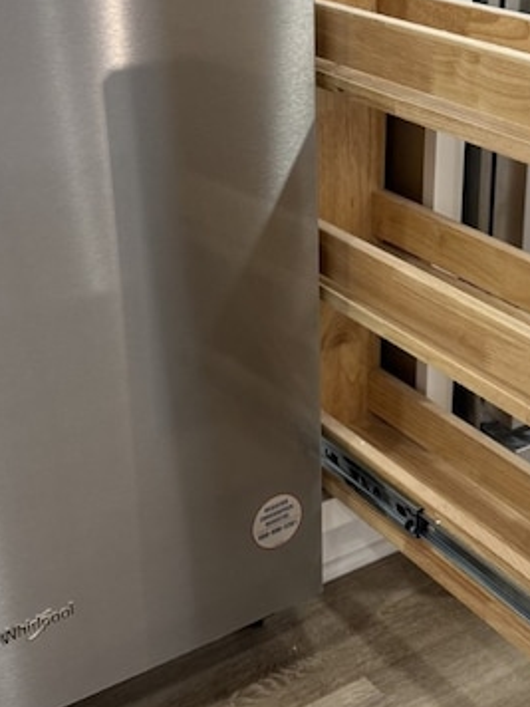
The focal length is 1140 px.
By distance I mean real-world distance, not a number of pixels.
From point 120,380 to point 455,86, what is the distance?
1.20 feet

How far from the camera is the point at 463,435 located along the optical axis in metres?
1.14

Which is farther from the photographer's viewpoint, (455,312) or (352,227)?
(352,227)

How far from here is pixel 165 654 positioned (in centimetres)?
111

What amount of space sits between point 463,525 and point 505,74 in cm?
39

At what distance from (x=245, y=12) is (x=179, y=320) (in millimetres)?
261

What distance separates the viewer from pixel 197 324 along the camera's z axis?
98 centimetres

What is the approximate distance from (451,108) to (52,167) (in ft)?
0.99

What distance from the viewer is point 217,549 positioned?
3.58 feet

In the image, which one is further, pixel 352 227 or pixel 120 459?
pixel 352 227

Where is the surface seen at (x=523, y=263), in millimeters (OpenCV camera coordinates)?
(231, -81, 998)

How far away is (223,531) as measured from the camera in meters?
1.09

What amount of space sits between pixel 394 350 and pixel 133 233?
43cm

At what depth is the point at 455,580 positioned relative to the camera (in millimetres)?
1013

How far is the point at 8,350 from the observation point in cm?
90

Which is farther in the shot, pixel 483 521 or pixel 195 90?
pixel 483 521

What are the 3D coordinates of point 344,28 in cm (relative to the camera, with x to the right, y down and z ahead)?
(7, -28, 95)

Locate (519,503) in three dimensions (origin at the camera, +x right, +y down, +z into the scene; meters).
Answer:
(0.24, 0.14, 1.06)

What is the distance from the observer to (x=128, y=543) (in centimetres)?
103

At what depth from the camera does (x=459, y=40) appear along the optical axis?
82 cm

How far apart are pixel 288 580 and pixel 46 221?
48 centimetres
